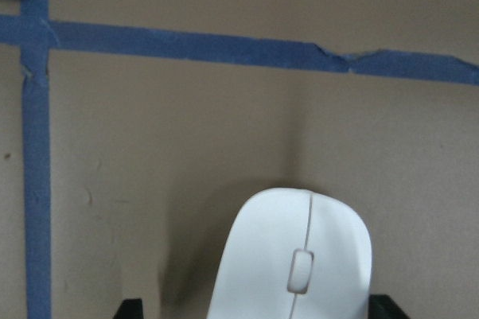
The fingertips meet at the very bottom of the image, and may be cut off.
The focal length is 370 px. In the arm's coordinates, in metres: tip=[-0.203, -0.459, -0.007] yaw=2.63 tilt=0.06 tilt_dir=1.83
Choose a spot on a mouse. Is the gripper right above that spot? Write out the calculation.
Mouse: at (289, 302)
Spot straight below the gripper: (254, 307)
Gap right in the image ≈ 0.010 m
Gap up in the image ≈ 0.015 m
Image right, in the arm's axes = (cos(yaw), sin(yaw)) = (cos(2.63), sin(2.63)) = (-0.872, 0.490)
Image up, in the arm's axes = (-sin(yaw), cos(yaw)) = (-0.490, -0.872)
Move = gap right × image right + gap up × image up = 0.010 × (-0.872, 0.490) + 0.015 × (-0.490, -0.872) = (-0.016, -0.008) m
Target = tip + move = (-0.203, -0.459) + (-0.016, -0.008) = (-0.219, -0.467) m
Distance to move = √((-0.016)² + (-0.008)²) = 0.018 m
Lined up (within 0.02 m)? 0.018 < 0.02, so yes
